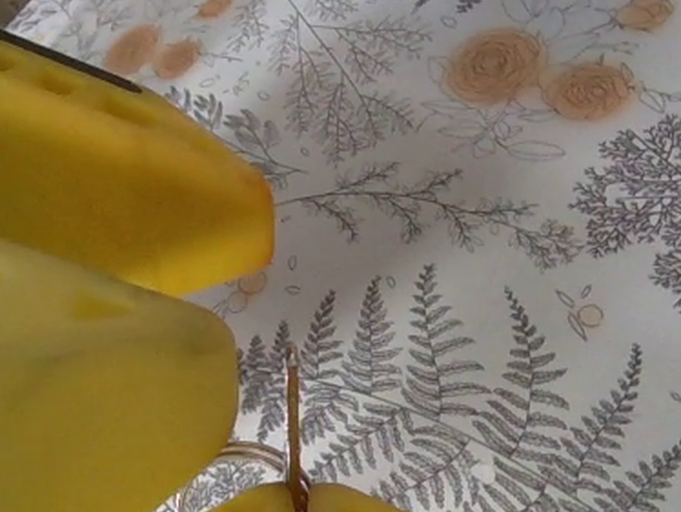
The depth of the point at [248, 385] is 26 centimetres.
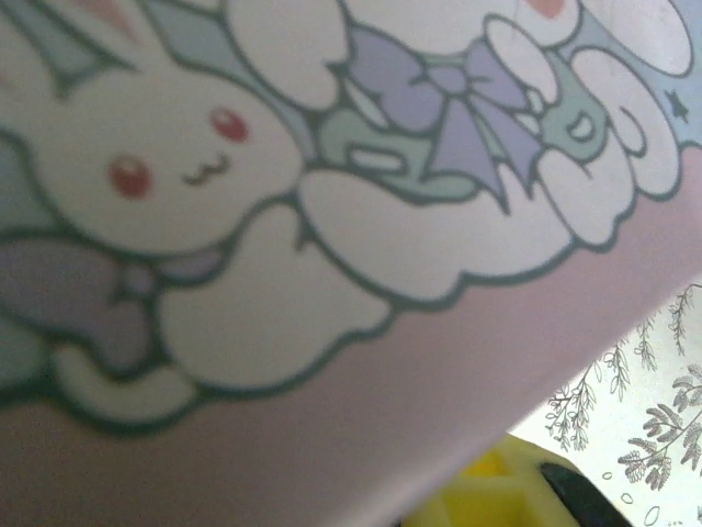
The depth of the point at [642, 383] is 17 centimetres.
